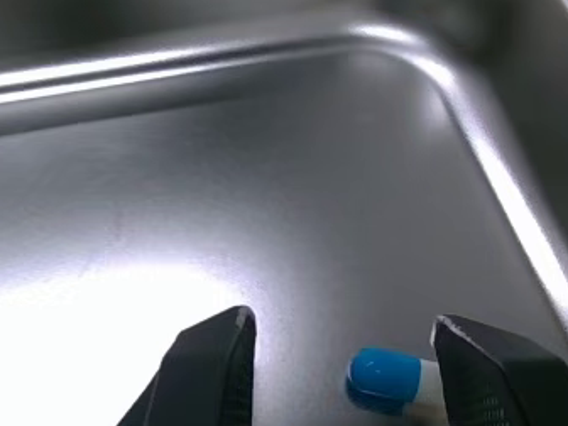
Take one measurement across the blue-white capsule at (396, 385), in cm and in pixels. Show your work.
True span ≈ 1.0 cm
Endpoints: (393, 415), (401, 352)
Span in the image = √((401 - 393)² + (415 - 352)²) = 64 px
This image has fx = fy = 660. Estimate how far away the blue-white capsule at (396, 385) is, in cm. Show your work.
Depth = focal length × true span / span in the image = 660 × 1.0 / 64 = 10.3 cm
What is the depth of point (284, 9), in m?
0.133
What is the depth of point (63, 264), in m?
0.113
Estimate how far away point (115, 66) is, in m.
0.130
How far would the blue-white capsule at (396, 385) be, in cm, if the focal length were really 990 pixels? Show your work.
Depth = focal length × true span / span in the image = 990 × 1.0 / 64 = 15.5 cm
